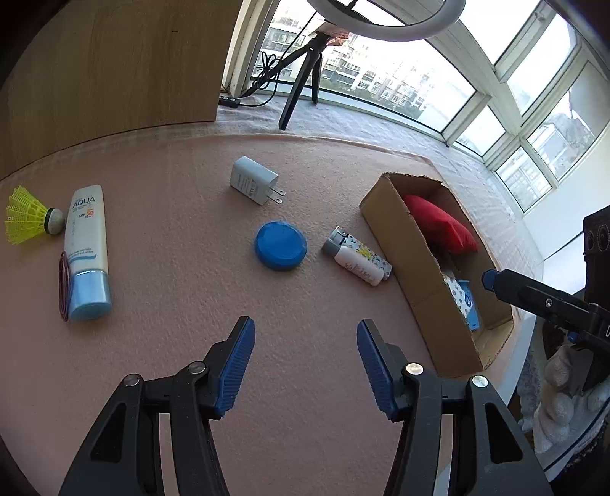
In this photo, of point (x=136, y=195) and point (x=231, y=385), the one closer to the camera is point (x=231, y=385).
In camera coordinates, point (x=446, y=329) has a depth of 20.8 cm.
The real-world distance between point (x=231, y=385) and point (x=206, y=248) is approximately 15.0 cm.
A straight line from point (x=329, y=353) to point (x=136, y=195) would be 25.4 cm long.
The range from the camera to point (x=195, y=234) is 20.3 cm.
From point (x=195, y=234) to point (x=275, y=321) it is 11.1 cm.
